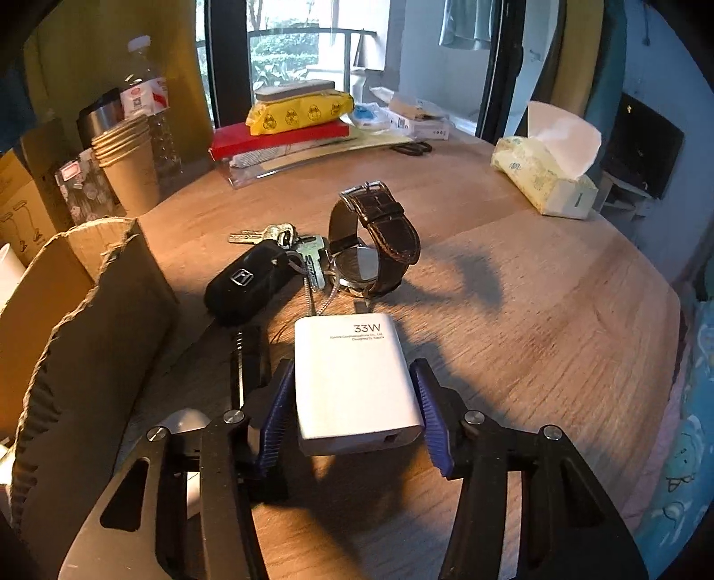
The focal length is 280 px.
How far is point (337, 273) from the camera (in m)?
0.171
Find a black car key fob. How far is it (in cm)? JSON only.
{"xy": [239, 292], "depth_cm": 14.9}
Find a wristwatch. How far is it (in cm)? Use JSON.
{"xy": [365, 272], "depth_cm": 17.6}
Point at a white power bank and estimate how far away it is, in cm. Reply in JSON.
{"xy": [355, 395], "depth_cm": 9.5}
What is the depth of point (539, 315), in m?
0.156
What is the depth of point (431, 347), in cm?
14.4
